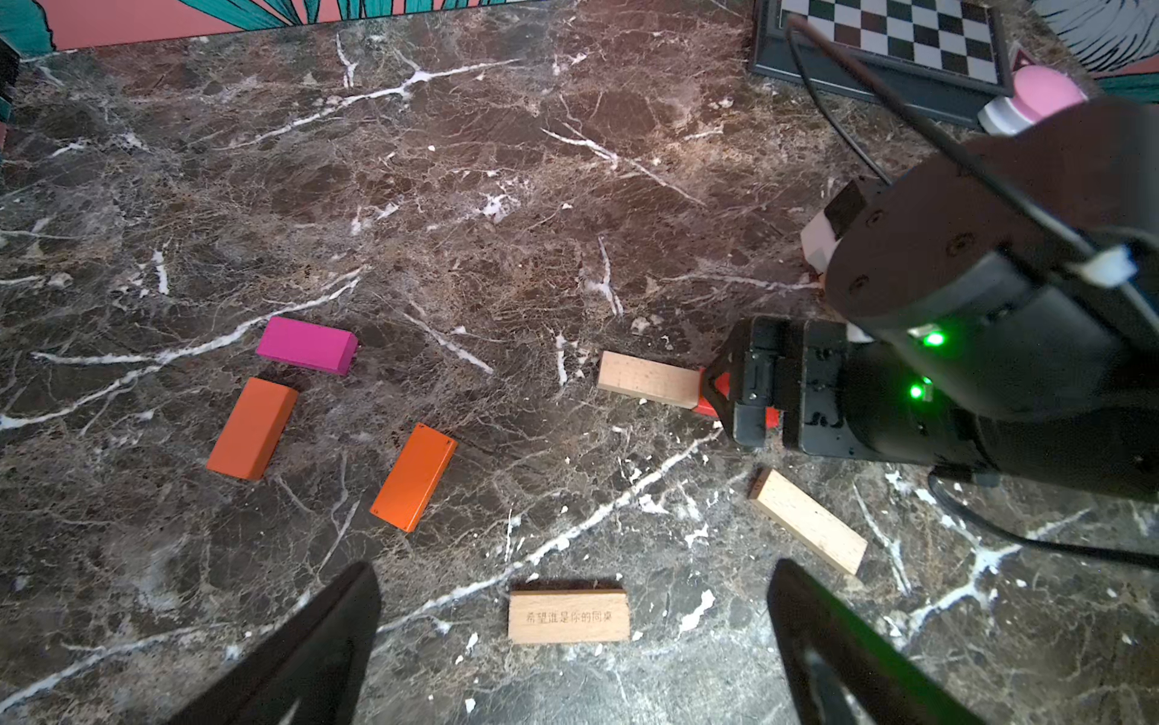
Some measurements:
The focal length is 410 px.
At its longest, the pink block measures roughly 2.5 inches.
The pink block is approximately 1.2 inches in width.
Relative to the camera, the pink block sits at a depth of 11.5 inches.
